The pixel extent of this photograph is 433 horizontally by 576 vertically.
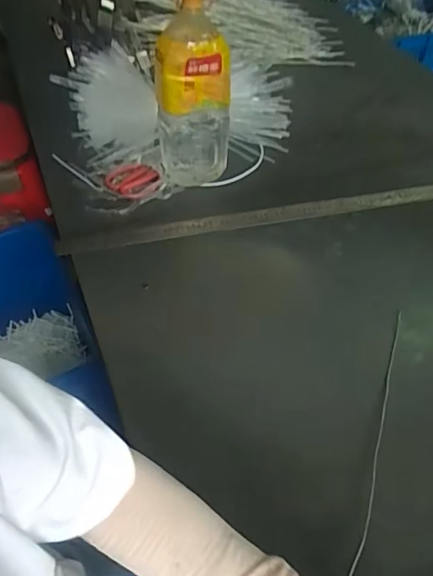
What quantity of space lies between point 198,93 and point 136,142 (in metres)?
0.210

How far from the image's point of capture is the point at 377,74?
3.997 feet

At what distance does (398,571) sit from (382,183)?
0.766 m

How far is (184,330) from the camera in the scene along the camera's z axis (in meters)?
0.683

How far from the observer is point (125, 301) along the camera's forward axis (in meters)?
0.712

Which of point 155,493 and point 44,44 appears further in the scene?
point 44,44

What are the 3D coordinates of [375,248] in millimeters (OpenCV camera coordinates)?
(274, -65, 827)

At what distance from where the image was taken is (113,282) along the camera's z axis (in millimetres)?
728

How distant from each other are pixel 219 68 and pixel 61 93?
12.25 inches

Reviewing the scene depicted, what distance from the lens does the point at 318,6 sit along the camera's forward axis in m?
1.322

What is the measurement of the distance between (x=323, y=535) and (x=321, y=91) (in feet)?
3.756

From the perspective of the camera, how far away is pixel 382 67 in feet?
3.923

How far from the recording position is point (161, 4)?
3.434ft

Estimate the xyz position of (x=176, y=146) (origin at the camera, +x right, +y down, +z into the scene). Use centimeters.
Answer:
(-6.9, -24.3, 86.4)

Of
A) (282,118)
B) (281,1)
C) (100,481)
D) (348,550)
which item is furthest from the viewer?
(281,1)

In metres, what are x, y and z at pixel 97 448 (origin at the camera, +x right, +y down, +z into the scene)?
(-0.090, 0.122, 0.347)

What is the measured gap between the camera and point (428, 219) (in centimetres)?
88.2

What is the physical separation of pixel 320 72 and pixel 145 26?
463 mm

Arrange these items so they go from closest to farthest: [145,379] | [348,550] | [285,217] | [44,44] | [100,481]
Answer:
1. [100,481]
2. [348,550]
3. [145,379]
4. [285,217]
5. [44,44]

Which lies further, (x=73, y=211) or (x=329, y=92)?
(x=329, y=92)

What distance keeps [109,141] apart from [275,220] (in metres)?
0.363

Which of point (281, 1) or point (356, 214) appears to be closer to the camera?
point (356, 214)

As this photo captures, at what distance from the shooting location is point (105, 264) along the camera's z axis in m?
0.755
